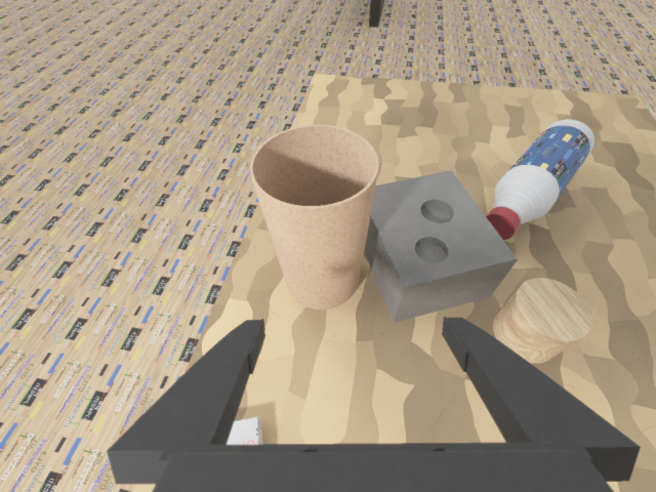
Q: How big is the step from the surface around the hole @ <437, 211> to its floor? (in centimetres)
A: 1
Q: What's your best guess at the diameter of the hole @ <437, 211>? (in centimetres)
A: 3
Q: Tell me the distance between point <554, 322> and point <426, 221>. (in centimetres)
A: 12
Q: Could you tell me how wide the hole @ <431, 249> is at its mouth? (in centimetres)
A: 3
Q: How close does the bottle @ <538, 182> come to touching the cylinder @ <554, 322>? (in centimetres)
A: 6
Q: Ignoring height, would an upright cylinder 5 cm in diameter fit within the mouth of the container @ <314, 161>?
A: yes
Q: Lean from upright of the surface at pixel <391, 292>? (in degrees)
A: 0
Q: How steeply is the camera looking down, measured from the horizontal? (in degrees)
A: 53
